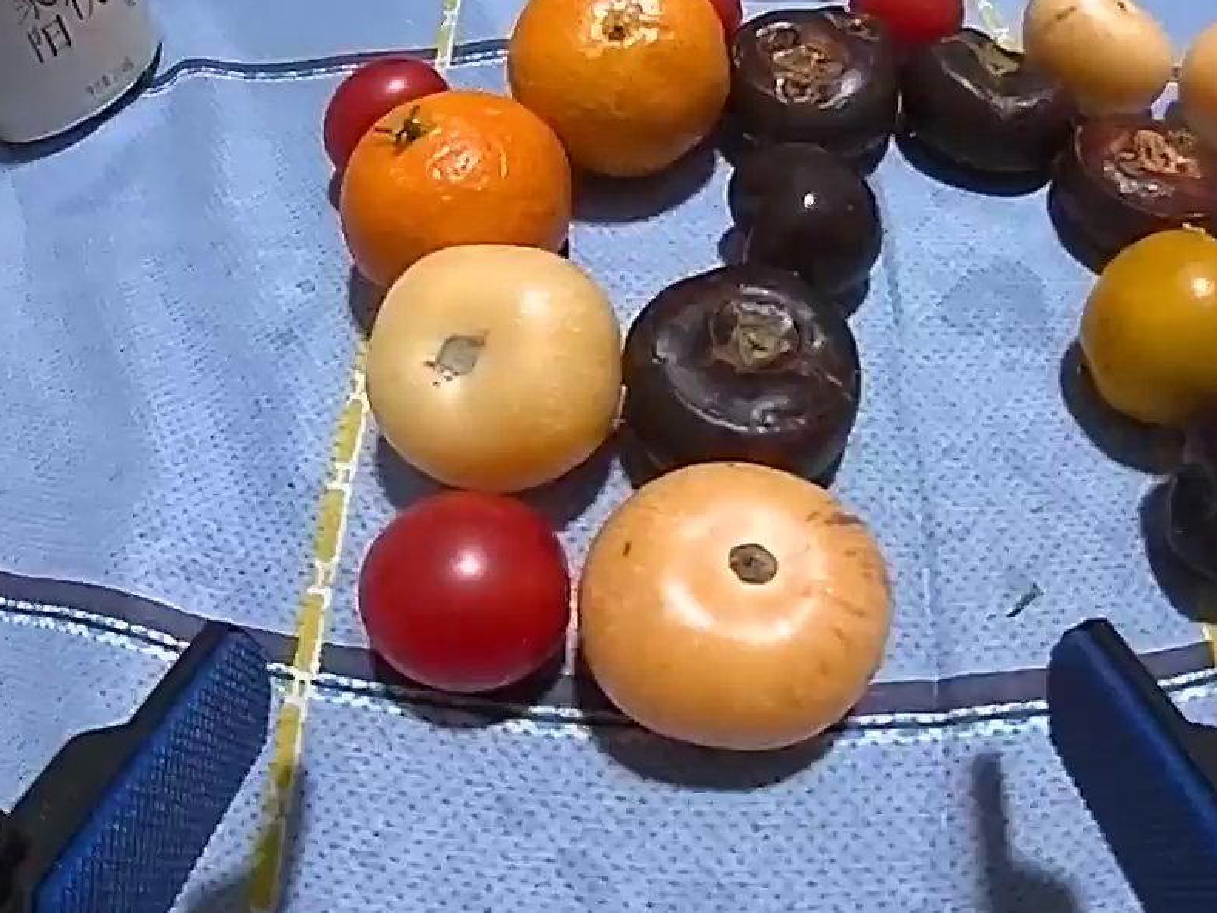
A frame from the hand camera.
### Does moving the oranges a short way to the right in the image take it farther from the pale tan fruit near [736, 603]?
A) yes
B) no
B

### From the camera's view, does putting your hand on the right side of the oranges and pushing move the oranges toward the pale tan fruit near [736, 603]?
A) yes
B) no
B

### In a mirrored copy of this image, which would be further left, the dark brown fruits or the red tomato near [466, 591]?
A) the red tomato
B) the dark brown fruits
B

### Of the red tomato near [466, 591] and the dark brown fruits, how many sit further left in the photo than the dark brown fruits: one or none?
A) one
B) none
A

